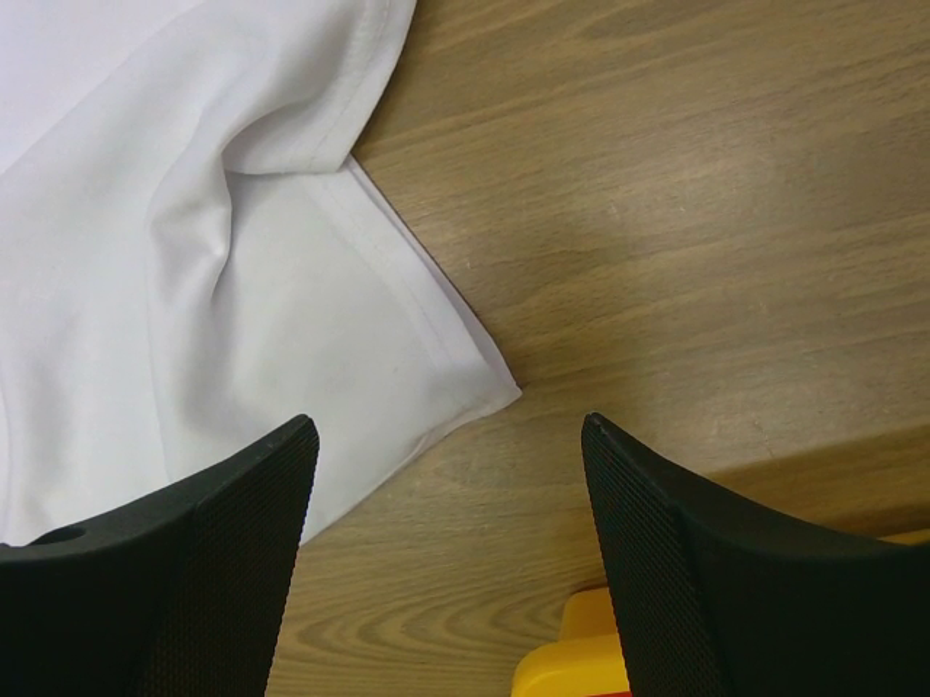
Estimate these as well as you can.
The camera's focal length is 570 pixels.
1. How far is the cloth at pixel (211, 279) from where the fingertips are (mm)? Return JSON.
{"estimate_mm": 140}
